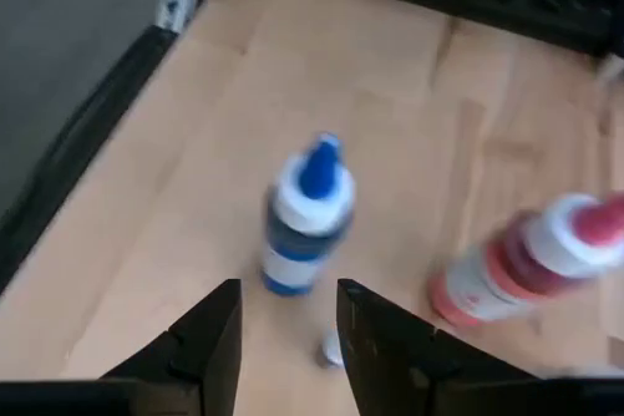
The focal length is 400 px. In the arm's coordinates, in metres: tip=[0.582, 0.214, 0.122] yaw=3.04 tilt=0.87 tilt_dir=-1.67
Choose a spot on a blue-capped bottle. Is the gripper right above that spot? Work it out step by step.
Blue-capped bottle: at (313, 192)
Spot straight below the gripper: (275, 367)
Error right in the image: about 0.010 m
Error up in the image: about 0.040 m
Image right, in the arm's axes = (cos(yaw), sin(yaw)) = (cos(3.04), sin(3.04)) = (-0.995, 0.101)
Image up, in the arm's axes = (-sin(yaw), cos(yaw)) = (-0.101, -0.995)
Move = error right * image right + error up * image up = 0.010 * (-0.995, 0.101) + 0.040 * (-0.101, -0.995) = (-0.014, -0.039) m
Goal = tip + move = (0.582, 0.214) + (-0.014, -0.039) = (0.568, 0.175) m
Length of the move = sqrt((-0.014)^2 + (-0.039)^2) = 0.041 m
Lined up (within 0.02 m)? 0.041 >= 0.02, so no
